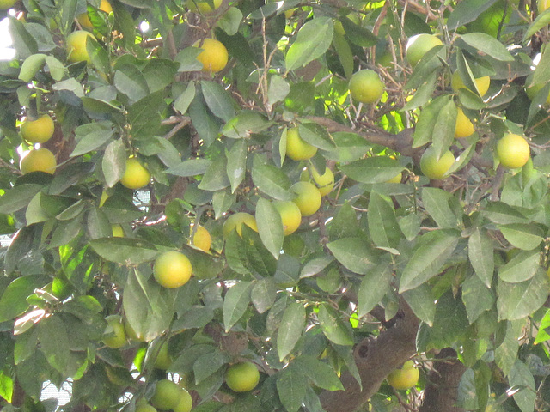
[request] Work out whether the green leaf near (125,250) or point (122,10) is the more distant one.
[reply] point (122,10)
[request] depth of the yellow citrus fruit near (172,269)
[reply] 1.92 m
[request] Camera-to-point (298,124) range?
[reply] 2.00 m
[request] i need the depth for point (460,253)
[reply] 1.96 m
[request] What depth does the camera see point (428,304) at?
[reply] 1.97 m
[request] Tell me how far it is between the green leaf near (125,250) and the yellow citrus fruit near (172,269).
[reply] 0.09 m
